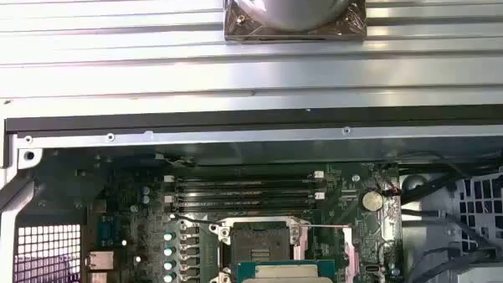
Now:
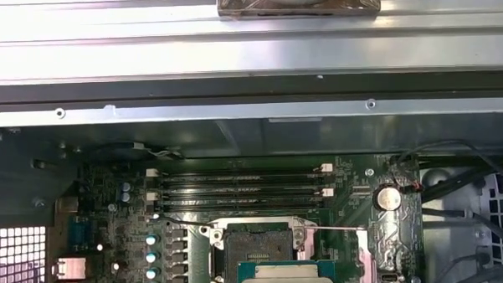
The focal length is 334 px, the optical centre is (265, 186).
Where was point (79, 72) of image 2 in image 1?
[103, 90]
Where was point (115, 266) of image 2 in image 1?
[137, 259]
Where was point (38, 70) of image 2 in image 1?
[68, 88]
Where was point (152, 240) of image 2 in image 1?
[169, 237]
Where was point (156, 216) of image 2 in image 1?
[172, 216]
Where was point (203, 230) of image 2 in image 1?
[213, 228]
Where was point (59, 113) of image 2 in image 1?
[110, 137]
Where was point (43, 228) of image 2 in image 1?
[78, 226]
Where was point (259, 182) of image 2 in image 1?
[260, 187]
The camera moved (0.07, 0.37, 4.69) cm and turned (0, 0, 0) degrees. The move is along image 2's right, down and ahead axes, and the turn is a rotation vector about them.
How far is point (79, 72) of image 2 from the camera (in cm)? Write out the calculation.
In image 1: (103, 90)
Lens distortion: small
Without the rotation = (103, 90) rotated by (0, 0, 0) degrees = (103, 90)
Parallax in x = 103 − 79 = 24 px
Pixels from centre = 103 − 265 = -162 px
Depth = (focal length × move right − pixels from centre × move ahead) ÷ parallax = (334 × 0.07 − (-162) × 4.69) ÷ 24 = (23.38 − (-759.78)) ÷ 24 = 783.16 ÷ 24 = 32.6 cm
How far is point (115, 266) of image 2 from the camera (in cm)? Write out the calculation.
In image 1: (137, 259)
Lens distortion: small
Without the rotation = (137, 259) rotated by (0, 0, 0) degrees = (137, 259)
Parallax in x = 137 − 115 = 22 px
Pixels from centre = 137 − 265 = -128 px
Depth = (focal length × move right − pixels from centre × move ahead) ÷ parallax = (334 × 0.07 − (-128) × 4.69) ÷ 22 = (23.38 − (-600.32)) ÷ 22 = 623.7 ÷ 22 = 28.4 cm
